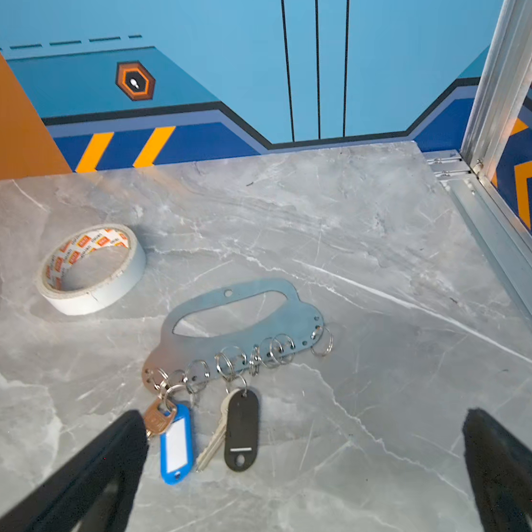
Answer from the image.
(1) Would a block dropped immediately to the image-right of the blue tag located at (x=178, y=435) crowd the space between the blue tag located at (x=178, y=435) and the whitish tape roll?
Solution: no
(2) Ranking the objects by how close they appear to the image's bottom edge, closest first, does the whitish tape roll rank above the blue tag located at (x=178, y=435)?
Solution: no
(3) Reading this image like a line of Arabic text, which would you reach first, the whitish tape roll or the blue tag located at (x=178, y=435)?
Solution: the blue tag
